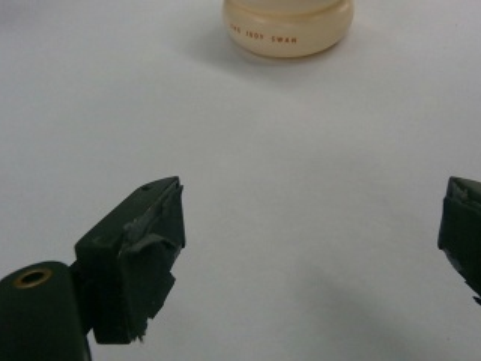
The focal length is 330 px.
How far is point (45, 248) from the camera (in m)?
0.163
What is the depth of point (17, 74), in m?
0.253
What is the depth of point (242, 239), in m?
0.163
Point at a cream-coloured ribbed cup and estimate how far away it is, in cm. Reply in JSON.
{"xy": [281, 27], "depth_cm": 22.1}
